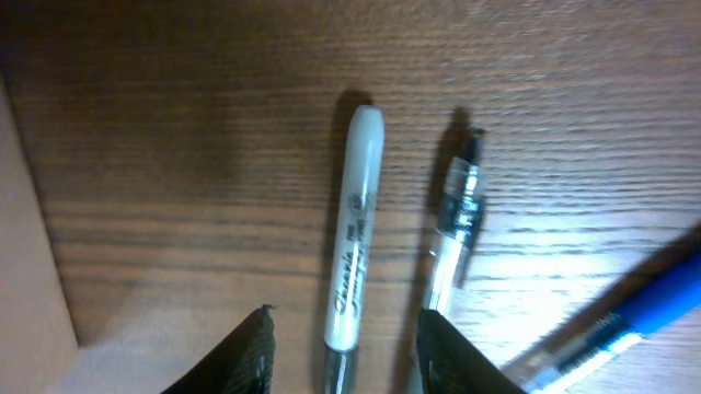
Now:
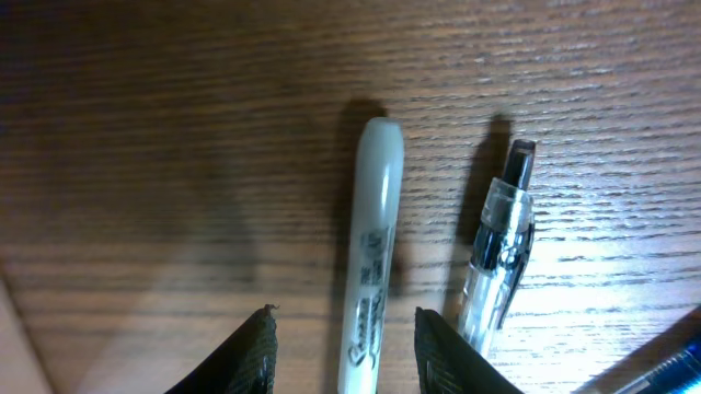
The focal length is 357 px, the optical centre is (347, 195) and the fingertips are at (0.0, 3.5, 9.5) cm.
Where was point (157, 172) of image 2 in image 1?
[187, 143]
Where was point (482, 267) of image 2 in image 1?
[445, 231]
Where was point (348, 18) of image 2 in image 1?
[345, 28]
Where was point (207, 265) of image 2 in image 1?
[221, 225]
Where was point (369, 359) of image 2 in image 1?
[351, 308]
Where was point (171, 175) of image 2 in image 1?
[198, 147]
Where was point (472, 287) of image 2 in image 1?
[438, 249]
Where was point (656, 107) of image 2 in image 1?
[580, 107]
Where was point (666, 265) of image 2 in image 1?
[595, 238]
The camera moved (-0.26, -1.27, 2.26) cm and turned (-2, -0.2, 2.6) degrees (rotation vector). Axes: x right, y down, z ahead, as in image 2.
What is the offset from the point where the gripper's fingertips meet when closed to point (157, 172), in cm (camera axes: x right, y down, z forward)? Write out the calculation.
Match in image 1: (187, 143)
Lens distortion: small
Corrected for the turn = (187, 143) rotated by (2, 0.2, -2.6) degrees = (185, 138)
Parallax in y = 138 − 172 = -34 px
Pixels from centre = 138 − 195 = -57 px
Depth = (focal length × move down − pixels from centre × move ahead) ÷ parallax = (357 × (-1.27) − (-57) × 2.26) ÷ (-34) = (-453.39 − (-128.82)) ÷ (-34) = -324.57 ÷ (-34) = 9.5 cm
Right of the camera = (x − centre x) × depth ÷ focal length = (157 − 347) × 9.5 ÷ 357 = -5.1 cm
Down from the camera = (y − centre y) × depth ÷ focal length = (172 − 195) × 9.5 ÷ 357 = -0.6 cm
Offset = (right, down, depth) − fingertips = (-5.1, -0.6, 9.5) − (0.0, 3.5, 9.5) = (-5.1, -4.1, 0.0) cm
Would the fingertips close on that exact spot? no
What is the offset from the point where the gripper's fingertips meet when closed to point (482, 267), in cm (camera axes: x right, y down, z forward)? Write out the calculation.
Match in image 1: (445, 231)
Lens distortion: small
Corrected for the turn = (445, 231) rotated by (2, 0.2, -2.6) degrees = (447, 214)
Parallax in y = 214 − 267 = -53 px
Pixels from centre = 214 − 195 = 19 px
Depth = (focal length × move down − pixels from centre × move ahead) ÷ parallax = (357 × (-1.27) − 19 × 2.26) ÷ (-53) = (-453.39 − 42.94) ÷ (-53) = -496.33 ÷ (-53) = 9.4 cm
Right of the camera = (x − centre x) × depth ÷ focal length = (482 − 347) × 9.4 ÷ 357 = 3.6 cm
Down from the camera = (y − centre y) × depth ÷ focal length = (267 − 195) × 9.4 ÷ 357 = 1.9 cm
Offset = (right, down, depth) − fingertips = (3.6, 1.9, 9.4) − (0.0, 3.5, 9.5) = (3.6, -1.6, -0.1) cm
Would the fingertips close on that exact spot? maybe
